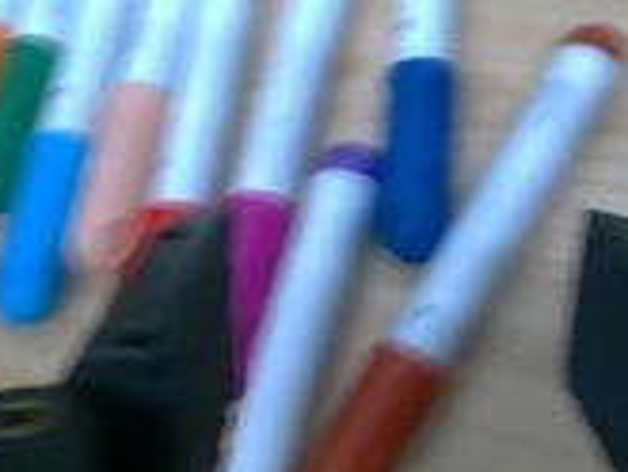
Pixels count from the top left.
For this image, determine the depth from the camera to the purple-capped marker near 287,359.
17 cm
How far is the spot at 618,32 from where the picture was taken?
19 cm
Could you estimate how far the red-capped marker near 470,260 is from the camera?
17 cm
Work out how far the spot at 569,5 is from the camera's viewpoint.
21 cm
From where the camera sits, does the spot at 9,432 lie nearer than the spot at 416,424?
yes
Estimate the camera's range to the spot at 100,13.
22 cm
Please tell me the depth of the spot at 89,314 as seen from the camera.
20 cm
